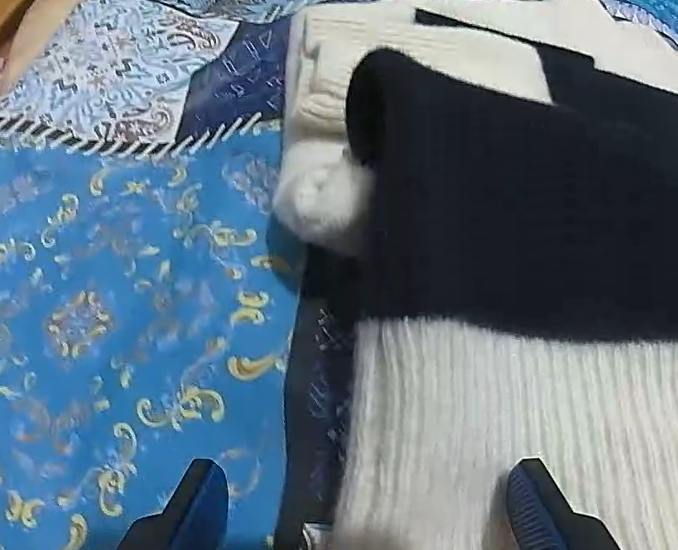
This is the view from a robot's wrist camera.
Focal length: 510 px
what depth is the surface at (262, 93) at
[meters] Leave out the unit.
0.242
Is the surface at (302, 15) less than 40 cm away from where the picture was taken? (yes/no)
yes
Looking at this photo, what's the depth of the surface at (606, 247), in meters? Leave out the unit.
0.128
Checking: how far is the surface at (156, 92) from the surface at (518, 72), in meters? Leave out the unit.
0.192
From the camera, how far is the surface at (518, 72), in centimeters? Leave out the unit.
21.4
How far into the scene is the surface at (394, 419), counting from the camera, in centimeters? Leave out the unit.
11.5
